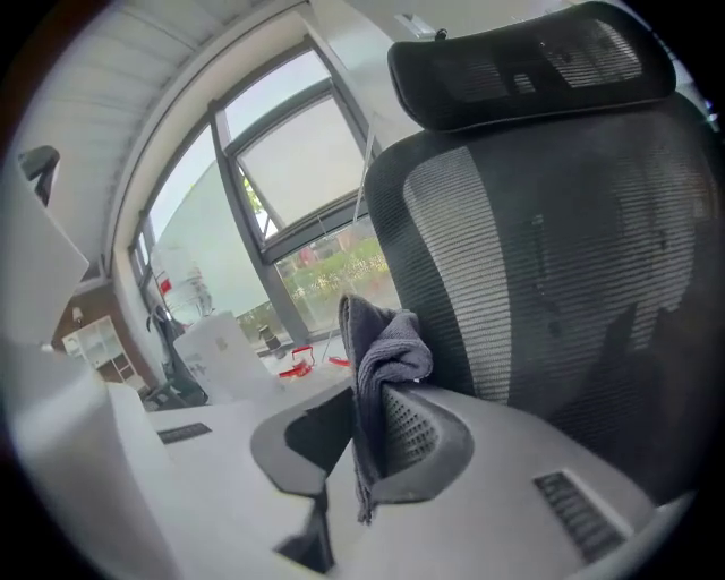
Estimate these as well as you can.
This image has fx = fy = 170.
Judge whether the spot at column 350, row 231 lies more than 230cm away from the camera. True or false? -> false
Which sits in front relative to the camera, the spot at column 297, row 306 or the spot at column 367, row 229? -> The spot at column 367, row 229 is nearer.
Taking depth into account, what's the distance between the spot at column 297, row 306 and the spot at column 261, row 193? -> About 88.0cm apart.
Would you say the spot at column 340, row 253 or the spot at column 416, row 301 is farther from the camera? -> The spot at column 340, row 253 is farther.
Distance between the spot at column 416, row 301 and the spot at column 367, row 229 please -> Just about 92.1cm.
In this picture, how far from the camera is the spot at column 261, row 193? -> Somewhere near 103.1cm.
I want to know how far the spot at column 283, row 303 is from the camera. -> Approximately 114.4cm.
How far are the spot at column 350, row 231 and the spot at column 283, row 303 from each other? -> 67.2cm
